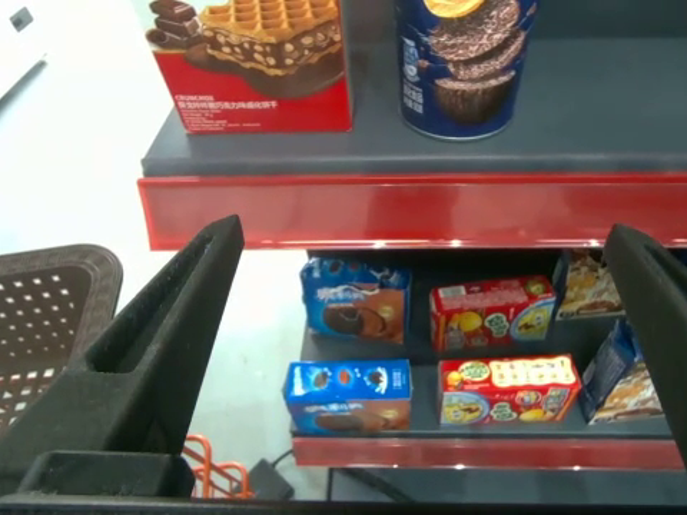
**I need the actual distance from the brown perforated basket near [22, 306] to the orange box near [508, 388], not the on-screen one.**
39.7 cm

**Longest side of the orange box near [508, 388] — how long?**
13.9 cm

**Looking at this photo, is the orange box near [508, 388] or the brown perforated basket farther from where the picture was taken?**
The orange box

